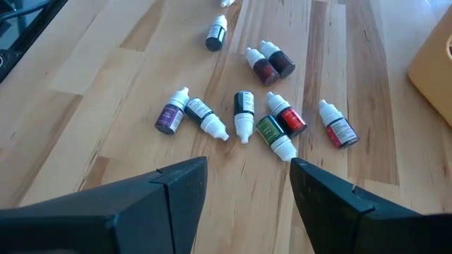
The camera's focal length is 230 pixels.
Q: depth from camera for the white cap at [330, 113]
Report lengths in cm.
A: 20.8
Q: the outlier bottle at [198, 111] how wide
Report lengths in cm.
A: 1.7
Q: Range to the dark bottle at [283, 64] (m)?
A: 0.233
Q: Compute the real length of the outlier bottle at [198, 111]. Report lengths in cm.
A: 4.8
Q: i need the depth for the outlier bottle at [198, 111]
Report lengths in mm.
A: 205
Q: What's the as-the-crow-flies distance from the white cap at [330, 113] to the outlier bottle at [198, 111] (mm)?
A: 119
